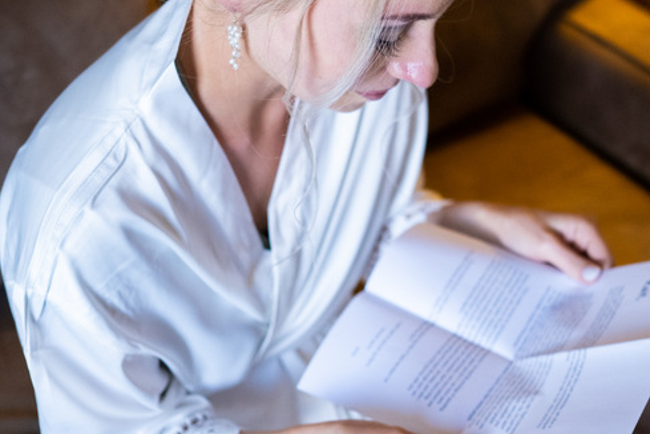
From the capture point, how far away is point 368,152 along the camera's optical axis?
3.34ft

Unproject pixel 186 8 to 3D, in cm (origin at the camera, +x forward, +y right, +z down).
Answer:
(82, -14, -21)

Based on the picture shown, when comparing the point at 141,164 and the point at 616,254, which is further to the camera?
the point at 616,254

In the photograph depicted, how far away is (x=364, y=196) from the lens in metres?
1.02

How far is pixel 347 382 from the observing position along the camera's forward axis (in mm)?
814

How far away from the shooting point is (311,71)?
0.75 m

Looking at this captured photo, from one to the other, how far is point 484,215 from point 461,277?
0.15m

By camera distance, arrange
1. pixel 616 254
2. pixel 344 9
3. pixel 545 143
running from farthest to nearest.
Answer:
pixel 545 143, pixel 616 254, pixel 344 9

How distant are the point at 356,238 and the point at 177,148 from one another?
297 millimetres

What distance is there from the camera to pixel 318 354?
84cm

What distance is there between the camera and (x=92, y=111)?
797 millimetres

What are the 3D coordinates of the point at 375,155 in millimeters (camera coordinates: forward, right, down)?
(1020, 63, -77)

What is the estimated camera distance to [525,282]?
957mm

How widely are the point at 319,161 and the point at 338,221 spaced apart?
0.26 feet

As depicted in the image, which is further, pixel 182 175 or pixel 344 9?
pixel 182 175

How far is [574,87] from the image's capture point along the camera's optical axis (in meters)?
1.49

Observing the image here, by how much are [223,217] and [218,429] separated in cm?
22

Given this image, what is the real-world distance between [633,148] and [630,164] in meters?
0.03

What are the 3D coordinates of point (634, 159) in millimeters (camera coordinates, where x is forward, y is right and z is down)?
(1414, 541, -101)

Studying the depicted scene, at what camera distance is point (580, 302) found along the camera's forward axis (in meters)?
0.91

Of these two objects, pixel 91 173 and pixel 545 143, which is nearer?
pixel 91 173

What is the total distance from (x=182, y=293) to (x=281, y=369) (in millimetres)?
227

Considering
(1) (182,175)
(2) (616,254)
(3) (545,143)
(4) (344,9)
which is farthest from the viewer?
(3) (545,143)
